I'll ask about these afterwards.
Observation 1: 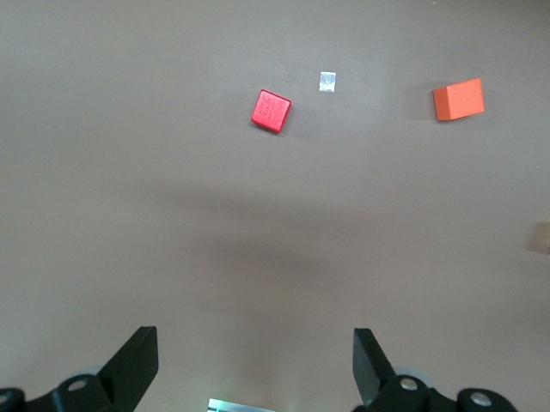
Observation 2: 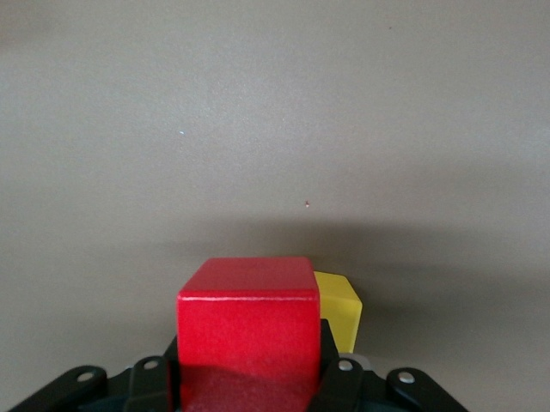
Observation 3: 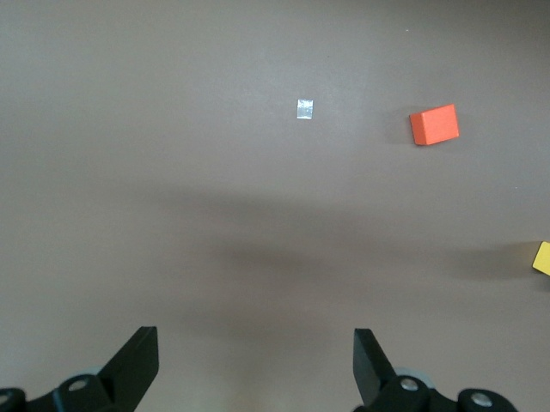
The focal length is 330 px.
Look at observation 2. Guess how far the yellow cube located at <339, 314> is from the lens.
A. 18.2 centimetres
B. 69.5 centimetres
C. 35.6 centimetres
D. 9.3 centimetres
A. 18.2 centimetres
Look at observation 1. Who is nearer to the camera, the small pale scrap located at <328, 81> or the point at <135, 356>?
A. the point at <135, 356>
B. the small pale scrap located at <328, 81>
A. the point at <135, 356>
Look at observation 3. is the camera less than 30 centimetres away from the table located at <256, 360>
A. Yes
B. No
B. No
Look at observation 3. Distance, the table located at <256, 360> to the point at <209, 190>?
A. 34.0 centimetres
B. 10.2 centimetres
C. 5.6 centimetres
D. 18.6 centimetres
A. 34.0 centimetres
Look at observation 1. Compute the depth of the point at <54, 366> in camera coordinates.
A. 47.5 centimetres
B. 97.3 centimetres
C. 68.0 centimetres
C. 68.0 centimetres
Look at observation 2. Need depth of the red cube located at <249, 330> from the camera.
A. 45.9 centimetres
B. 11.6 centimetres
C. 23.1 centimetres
B. 11.6 centimetres
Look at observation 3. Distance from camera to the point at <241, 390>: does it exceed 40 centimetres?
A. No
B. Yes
B. Yes
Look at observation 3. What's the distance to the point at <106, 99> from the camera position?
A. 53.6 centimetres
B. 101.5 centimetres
A. 53.6 centimetres
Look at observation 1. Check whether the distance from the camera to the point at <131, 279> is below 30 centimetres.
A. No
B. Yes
A. No
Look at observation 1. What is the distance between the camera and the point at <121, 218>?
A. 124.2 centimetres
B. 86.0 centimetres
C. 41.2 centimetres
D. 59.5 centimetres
D. 59.5 centimetres
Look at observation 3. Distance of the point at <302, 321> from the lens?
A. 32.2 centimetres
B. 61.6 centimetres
B. 61.6 centimetres
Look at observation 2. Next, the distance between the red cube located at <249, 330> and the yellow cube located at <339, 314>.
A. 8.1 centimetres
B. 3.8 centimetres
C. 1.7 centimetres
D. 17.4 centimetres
A. 8.1 centimetres
